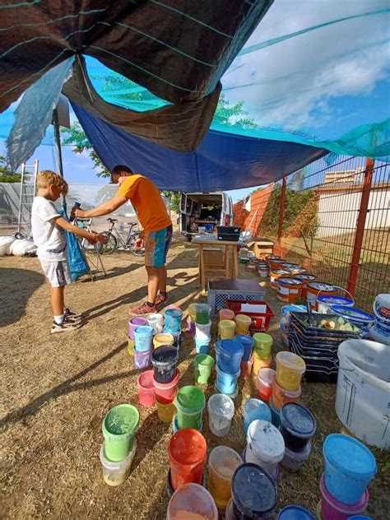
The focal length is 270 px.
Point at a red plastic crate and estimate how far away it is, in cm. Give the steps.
Pixel: (255, 317)
Opposite edges: (227, 300), (269, 322)
Size in pixels = √((269 − 227)² + (322 − 300)²) = 47 px
Actual size ≈ 30.7 cm
Depth = focal length × actual size / size in pixels = 270 × 30.7 / 47 = 176.4 cm
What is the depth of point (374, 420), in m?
1.027
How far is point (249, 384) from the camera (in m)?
1.342
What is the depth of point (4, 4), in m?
0.663
